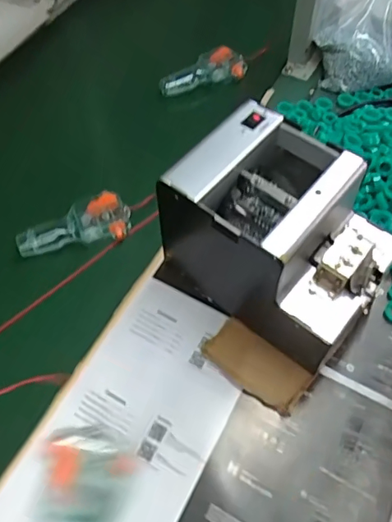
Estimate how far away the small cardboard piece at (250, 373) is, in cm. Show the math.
Endpoints: (210, 337), (298, 401)
Actual span ≈ 10.1 cm
Span in the image = sqrt((298 - 210)^2 + (401 - 337)^2) = 109 px
Focal length ≈ 500 px
Depth = focal length * actual span / span in the image = 500 * 10.1 / 109 = 46.3 cm
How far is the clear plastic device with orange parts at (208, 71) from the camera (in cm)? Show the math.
Endpoints: (159, 85), (245, 62)
Actual span ≈ 12.6 cm
Span in the image = sqrt((245 - 159)^2 + (85 - 62)^2) = 89 px
Depth = focal length * actual span / span in the image = 500 * 12.6 / 89 = 70.8 cm
